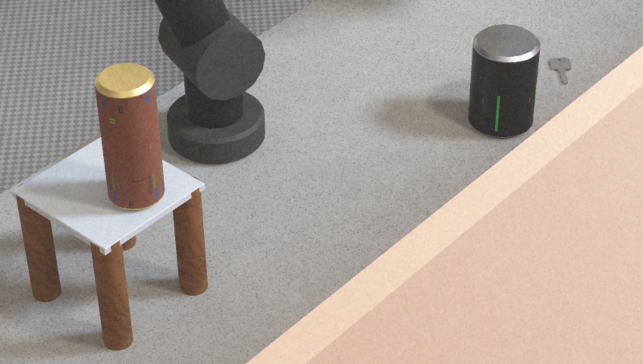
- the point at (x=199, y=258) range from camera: 1.47m
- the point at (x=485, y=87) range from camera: 1.66m
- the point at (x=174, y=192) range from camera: 1.42m
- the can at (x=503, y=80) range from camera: 1.65m
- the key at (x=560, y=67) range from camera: 1.81m
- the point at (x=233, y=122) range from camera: 1.66m
